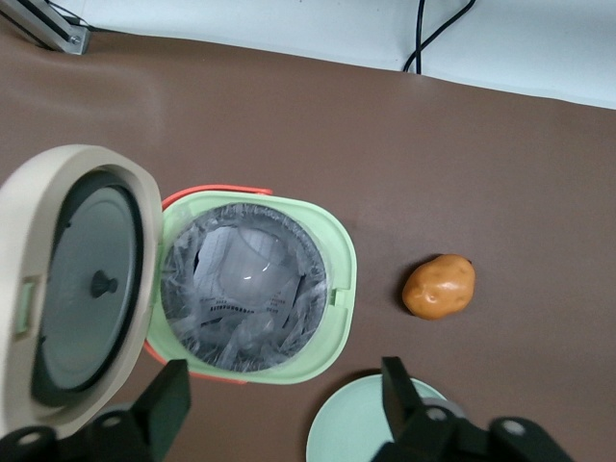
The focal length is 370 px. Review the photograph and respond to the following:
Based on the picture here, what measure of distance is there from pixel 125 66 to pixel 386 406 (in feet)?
1.824

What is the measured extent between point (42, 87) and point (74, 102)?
0.167 feet

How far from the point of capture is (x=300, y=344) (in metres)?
0.309

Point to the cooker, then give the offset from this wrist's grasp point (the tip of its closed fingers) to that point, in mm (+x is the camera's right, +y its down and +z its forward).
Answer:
[338, 260], offset (31, -30, 152)

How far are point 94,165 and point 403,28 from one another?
451 mm

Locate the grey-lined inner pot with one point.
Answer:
[242,284]

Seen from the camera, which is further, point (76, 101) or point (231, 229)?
point (76, 101)

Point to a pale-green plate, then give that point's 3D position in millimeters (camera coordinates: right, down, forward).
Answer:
(362, 428), at (63, 248, 463)

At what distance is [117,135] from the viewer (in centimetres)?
50.3

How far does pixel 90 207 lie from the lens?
227 mm

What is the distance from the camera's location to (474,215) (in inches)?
19.08

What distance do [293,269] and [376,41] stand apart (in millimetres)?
361

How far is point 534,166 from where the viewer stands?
1.595 ft

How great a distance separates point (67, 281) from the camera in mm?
220

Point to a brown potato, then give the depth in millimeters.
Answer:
(438,286), 427 millimeters

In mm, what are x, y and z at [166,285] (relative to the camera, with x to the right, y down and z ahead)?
(-122, 45, 308)

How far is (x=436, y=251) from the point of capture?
48.3 centimetres

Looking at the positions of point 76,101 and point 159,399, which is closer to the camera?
point 159,399

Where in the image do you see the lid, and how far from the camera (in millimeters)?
[77, 288], 231 millimeters

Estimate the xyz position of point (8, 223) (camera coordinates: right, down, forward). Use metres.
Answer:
(-0.136, -0.004, 0.165)

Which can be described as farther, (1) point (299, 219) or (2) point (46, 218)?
(1) point (299, 219)

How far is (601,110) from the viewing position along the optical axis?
488mm
